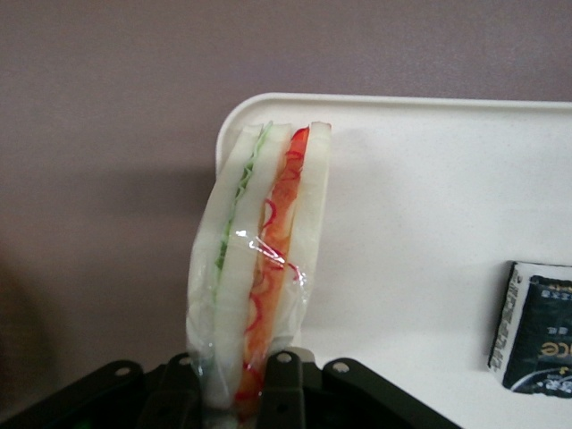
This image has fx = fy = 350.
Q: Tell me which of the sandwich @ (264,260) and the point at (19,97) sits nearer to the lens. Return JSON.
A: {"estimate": "sandwich @ (264,260)"}
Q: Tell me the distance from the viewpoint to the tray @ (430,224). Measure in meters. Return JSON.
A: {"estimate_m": 0.210}
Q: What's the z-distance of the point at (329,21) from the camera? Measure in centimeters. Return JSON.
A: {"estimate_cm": 18.9}
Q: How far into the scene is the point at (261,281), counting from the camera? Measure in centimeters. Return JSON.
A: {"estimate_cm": 12.5}
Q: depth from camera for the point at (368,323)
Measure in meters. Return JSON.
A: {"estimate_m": 0.231}
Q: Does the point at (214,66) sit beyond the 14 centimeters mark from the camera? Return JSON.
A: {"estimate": true}
